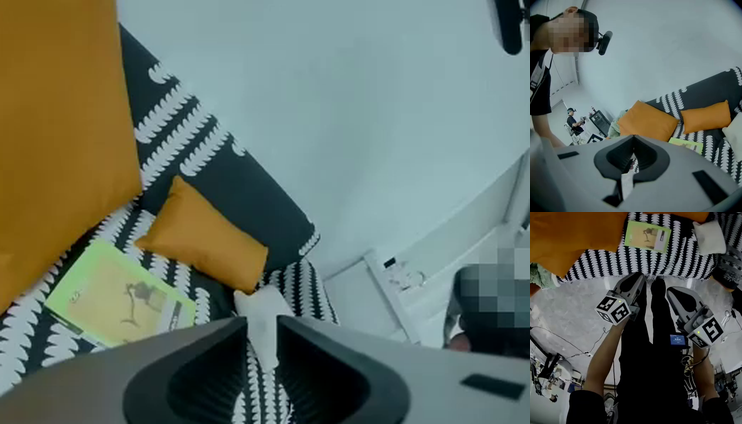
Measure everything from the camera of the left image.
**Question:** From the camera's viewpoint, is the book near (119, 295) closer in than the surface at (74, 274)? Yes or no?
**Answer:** no

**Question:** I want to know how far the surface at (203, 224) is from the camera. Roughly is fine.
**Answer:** around 51 centimetres

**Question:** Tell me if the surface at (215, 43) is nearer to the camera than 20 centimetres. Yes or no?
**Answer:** no

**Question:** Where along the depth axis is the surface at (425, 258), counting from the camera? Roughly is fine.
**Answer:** around 131 centimetres

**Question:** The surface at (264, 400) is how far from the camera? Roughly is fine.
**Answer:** around 43 centimetres

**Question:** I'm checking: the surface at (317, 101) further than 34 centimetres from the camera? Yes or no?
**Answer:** yes

